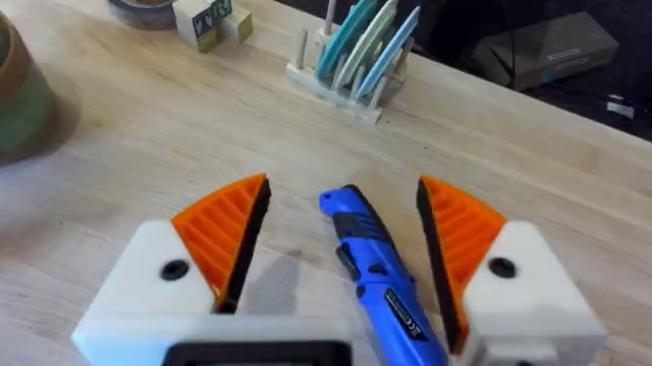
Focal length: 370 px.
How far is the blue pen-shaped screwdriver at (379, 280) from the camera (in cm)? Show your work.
Real size ≈ 4.9 cm
Edges: (357, 292), (406, 268)
Size in pixels = √((406 − 357)² + (292 − 268)²) = 55 px
Distance = focal length × real size / size in pixels = 370 × 4.9 / 55 = 33.0 cm
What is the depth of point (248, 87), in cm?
44.8
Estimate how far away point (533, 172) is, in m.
0.45
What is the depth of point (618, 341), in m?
0.37
